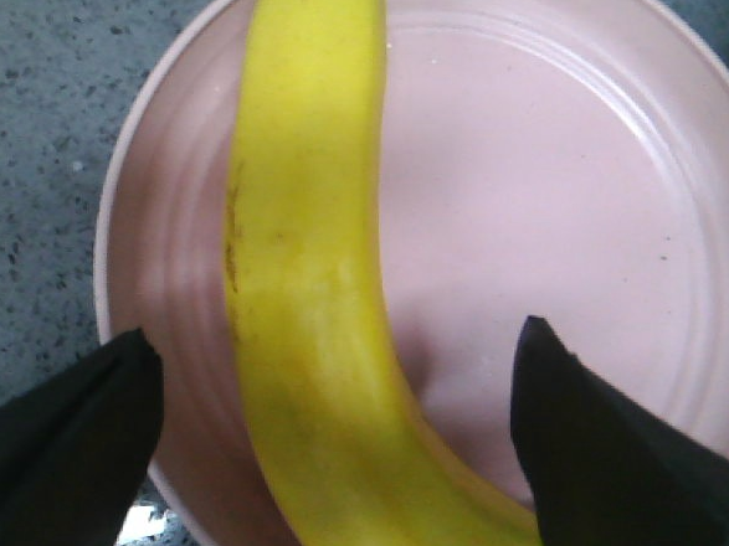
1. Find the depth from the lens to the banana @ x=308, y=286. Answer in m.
Approx. 0.136 m.
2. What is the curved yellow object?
The curved yellow object is a banana.
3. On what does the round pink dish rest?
On a dark grey speckled surface.
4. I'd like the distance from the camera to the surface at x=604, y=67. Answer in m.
Approx. 0.195 m.
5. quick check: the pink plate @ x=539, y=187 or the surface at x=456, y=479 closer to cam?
The surface at x=456, y=479.
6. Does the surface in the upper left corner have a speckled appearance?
Yes, the surface in the upper left corner is speckled.
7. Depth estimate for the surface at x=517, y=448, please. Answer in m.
Approx. 0.115 m.
